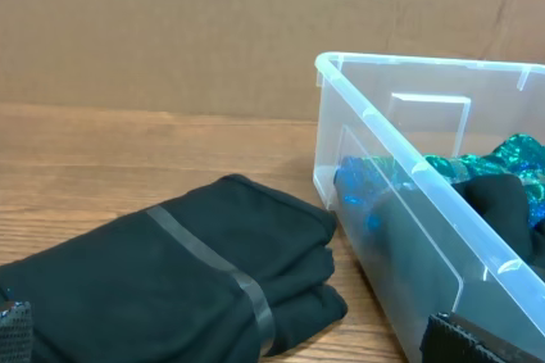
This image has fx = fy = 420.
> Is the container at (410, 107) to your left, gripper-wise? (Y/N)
N
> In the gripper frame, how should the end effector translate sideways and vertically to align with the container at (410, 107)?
0.196 m right / 0.056 m down.
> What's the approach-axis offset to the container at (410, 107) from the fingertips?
0.371 m forward.
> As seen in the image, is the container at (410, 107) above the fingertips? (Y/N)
Y.
